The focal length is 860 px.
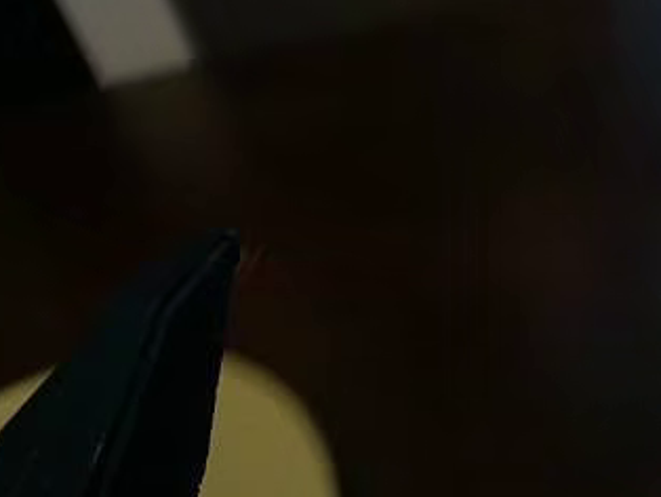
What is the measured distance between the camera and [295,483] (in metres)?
0.25

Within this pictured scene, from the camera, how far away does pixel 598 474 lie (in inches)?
9.69

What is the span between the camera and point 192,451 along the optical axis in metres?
0.09

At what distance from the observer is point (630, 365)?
0.885 ft

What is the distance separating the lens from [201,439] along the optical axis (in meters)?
0.10

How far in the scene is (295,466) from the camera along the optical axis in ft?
0.82

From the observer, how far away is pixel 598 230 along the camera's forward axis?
0.32m

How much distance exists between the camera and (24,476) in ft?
0.23

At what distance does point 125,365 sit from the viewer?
0.259ft
